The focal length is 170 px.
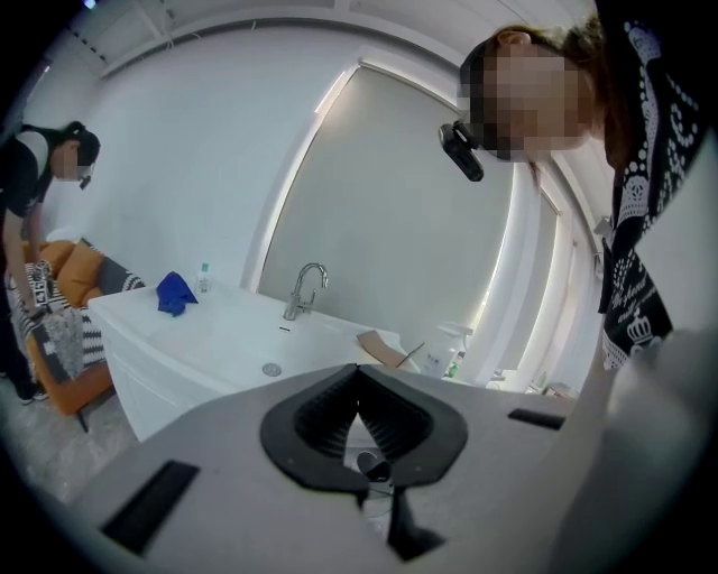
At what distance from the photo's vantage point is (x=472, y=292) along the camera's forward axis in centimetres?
111.9

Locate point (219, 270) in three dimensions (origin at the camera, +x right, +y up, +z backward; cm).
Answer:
(-62.0, 6.2, -64.3)

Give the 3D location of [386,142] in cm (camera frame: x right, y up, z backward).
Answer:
(18.2, 86.8, -85.0)

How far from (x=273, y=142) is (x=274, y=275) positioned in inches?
26.14

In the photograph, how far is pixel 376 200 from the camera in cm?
89.5

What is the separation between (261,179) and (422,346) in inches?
52.77

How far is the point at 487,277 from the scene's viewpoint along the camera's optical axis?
3.708ft

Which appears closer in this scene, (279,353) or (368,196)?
(279,353)

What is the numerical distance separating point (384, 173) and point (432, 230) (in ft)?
1.49

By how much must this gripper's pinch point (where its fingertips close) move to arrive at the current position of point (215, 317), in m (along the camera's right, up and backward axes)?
(-0.480, -0.059, -0.358)

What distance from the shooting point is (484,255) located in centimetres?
109.3

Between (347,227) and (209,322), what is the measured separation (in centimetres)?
75.6

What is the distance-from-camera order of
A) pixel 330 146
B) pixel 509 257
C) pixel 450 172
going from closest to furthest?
pixel 330 146
pixel 450 172
pixel 509 257

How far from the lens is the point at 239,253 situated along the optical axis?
0.65 m

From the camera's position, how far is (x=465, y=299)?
111.3 centimetres

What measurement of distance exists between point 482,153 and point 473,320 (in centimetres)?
136.1

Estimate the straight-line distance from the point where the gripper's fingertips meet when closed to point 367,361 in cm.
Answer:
53.3

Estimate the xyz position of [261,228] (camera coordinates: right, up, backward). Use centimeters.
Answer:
(-44.0, 26.2, -70.8)

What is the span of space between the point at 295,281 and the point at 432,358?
2.440 feet

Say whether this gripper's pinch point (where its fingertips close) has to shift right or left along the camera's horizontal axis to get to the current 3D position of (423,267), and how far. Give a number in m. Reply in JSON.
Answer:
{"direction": "right", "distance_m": 0.406}

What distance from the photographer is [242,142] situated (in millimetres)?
575

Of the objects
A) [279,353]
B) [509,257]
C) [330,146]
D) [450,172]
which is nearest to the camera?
[279,353]

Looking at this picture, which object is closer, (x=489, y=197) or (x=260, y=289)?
(x=260, y=289)

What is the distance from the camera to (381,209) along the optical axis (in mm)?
908

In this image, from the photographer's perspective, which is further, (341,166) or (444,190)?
(444,190)

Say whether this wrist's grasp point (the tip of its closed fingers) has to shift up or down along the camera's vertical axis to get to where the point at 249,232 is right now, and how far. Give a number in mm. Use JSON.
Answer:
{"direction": "up", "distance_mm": 279}

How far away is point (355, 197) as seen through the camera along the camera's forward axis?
34.41 inches
